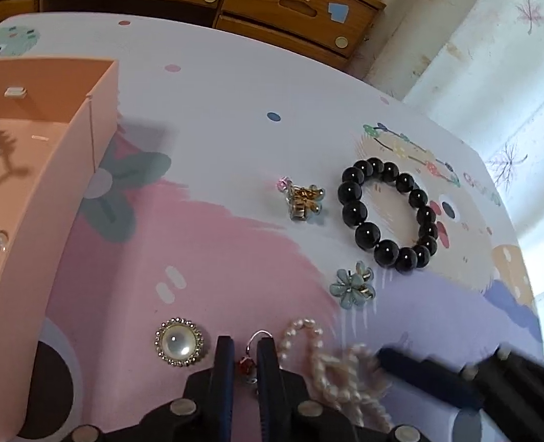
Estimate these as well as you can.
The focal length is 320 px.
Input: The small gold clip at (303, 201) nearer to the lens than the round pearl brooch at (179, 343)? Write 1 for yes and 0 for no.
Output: 0
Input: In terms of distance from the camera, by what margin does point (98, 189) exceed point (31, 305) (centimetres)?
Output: 5.5 cm
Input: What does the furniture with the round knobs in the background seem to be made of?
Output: wood
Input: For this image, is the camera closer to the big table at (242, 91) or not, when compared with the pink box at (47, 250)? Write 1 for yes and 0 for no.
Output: 0
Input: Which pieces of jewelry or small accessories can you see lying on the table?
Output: black bead bracelet, pearl strand, round pearl piece, flower-shaped piece, small gold piece
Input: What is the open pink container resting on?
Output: the painted table
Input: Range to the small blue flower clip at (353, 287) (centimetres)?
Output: 16.0 cm
